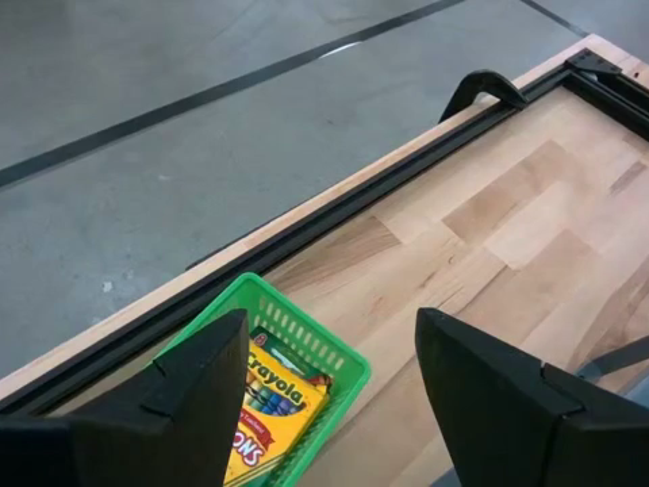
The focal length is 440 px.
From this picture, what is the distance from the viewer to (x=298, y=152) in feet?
5.40

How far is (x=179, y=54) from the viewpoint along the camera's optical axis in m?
1.87

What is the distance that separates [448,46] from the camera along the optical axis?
2.23m

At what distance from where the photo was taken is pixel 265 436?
10.84 inches

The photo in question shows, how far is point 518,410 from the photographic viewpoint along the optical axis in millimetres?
69

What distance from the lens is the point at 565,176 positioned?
52.2 cm

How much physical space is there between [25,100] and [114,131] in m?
0.38

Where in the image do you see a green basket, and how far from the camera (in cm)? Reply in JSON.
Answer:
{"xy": [317, 325], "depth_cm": 30.1}

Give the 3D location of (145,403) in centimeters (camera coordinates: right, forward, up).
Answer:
(-2.5, 5.9, -2.2)

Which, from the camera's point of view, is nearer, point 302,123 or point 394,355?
point 394,355

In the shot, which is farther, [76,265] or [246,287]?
[76,265]

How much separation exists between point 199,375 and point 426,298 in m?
0.34

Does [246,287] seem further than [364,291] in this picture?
No

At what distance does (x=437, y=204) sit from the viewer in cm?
46.1

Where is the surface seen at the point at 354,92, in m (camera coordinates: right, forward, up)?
(0.128, 1.904, 0.650)

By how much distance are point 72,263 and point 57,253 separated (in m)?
0.06

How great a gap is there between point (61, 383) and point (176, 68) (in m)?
1.80

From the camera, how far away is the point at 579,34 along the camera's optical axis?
2538 millimetres

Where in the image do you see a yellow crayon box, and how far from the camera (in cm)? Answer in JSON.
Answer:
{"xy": [271, 403], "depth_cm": 28.8}
